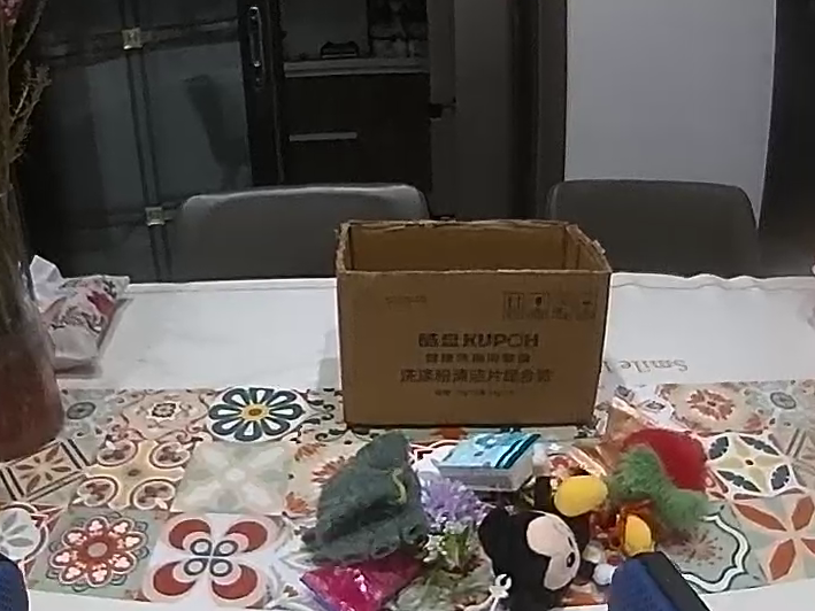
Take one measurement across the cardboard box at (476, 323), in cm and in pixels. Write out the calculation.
Real span ≈ 22.8 cm
Endpoints: (338, 323), (605, 323)
Apparent span = 605 - 338 = 267 px
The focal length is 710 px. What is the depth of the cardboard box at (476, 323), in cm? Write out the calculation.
Depth = focal length · real span / apparent span = 710 · 22.8 / 267 = 60.6 cm
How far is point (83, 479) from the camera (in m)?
0.600
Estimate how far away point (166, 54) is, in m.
1.718
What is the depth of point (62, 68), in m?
1.755
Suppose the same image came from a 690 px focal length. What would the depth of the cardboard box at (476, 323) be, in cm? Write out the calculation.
Depth = focal length · real span / apparent span = 690 · 22.8 / 267 = 58.9 cm
